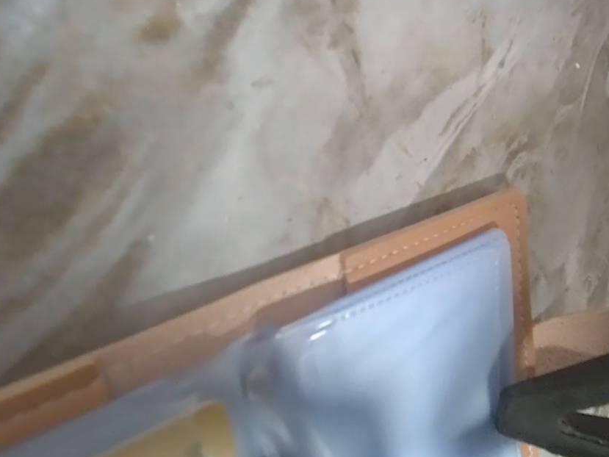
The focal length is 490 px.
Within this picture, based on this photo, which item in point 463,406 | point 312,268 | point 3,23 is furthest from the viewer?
point 463,406

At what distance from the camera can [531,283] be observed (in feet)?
0.44

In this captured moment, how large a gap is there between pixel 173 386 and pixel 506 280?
0.270 ft

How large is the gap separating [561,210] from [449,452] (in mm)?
73

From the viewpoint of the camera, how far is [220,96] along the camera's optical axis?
0.273 ft

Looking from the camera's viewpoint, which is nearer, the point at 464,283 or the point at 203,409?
the point at 203,409

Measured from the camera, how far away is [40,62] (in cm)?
7.1

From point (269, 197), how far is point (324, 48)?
0.03 metres

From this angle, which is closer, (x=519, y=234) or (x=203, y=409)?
(x=203, y=409)

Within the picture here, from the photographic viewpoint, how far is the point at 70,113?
0.07 metres

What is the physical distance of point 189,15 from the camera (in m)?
0.08

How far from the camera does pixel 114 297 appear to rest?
0.257 ft

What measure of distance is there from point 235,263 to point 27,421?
0.113 ft

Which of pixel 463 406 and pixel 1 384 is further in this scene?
pixel 463 406

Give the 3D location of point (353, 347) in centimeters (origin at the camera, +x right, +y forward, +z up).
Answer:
(1.1, 9.9, -2.2)

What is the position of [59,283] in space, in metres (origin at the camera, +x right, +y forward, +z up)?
(-0.033, 0.075, -0.007)

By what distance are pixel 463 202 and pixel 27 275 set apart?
8.7 centimetres

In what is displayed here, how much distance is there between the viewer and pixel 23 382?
7.4 centimetres

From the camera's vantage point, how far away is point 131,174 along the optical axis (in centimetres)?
7.8

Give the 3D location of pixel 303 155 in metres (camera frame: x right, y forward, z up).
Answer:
(0.000, 0.092, 0.012)

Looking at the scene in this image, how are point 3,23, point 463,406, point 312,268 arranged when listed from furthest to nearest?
1. point 463,406
2. point 312,268
3. point 3,23

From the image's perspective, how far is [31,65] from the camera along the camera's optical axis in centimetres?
7.1

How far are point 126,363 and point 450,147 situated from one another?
7.7 centimetres
